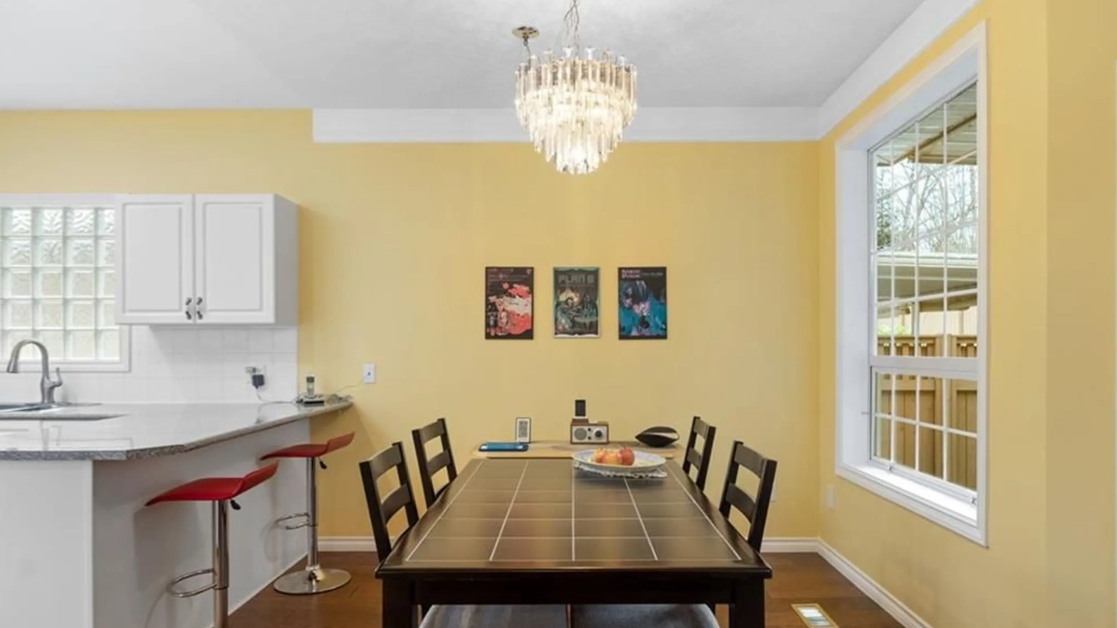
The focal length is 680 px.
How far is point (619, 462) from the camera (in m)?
2.635
